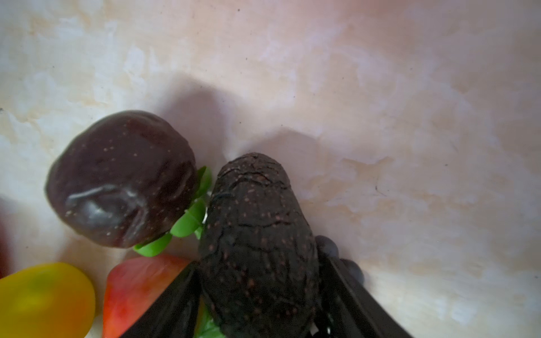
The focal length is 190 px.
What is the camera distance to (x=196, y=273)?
0.09 m

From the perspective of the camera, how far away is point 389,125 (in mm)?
111

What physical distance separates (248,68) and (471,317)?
0.20 meters

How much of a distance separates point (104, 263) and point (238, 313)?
0.434ft

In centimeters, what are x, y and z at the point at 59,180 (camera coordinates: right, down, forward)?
(-7.7, 0.6, 7.1)

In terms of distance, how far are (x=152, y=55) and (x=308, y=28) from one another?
0.10 meters

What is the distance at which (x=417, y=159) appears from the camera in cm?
11.2

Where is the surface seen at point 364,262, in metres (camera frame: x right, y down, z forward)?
(0.065, 0.060, 0.121)

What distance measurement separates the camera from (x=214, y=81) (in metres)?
0.12

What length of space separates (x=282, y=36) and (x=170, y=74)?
0.07 meters

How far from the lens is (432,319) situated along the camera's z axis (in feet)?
0.39

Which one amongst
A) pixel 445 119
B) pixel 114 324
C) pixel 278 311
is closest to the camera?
pixel 278 311

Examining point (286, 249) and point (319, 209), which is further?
point (319, 209)

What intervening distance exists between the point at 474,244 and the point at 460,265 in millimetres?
14

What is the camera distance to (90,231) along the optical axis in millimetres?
77

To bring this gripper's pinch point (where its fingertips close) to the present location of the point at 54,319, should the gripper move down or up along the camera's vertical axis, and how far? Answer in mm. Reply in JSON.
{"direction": "down", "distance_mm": 30}

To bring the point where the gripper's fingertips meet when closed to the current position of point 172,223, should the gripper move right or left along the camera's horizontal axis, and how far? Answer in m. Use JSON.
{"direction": "left", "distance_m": 0.045}

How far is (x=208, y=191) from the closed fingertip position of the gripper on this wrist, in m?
0.06

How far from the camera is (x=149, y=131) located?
0.263ft

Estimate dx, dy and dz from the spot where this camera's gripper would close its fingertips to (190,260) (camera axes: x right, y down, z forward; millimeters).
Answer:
(-47, 8, 26)

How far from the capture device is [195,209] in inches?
3.83

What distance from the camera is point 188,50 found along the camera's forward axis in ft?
0.39

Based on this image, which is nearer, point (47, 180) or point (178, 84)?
point (47, 180)

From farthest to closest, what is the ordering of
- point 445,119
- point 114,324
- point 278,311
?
point 445,119
point 114,324
point 278,311

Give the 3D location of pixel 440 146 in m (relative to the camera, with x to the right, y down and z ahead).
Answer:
(0.103, -0.008, 0.110)

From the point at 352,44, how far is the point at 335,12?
0.064ft
